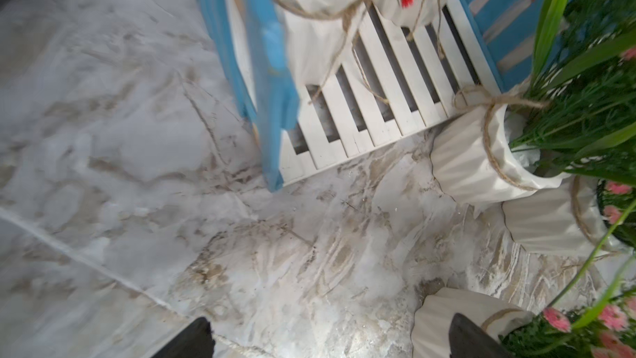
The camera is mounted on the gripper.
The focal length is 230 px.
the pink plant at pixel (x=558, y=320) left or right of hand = right
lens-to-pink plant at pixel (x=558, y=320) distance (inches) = 4.4
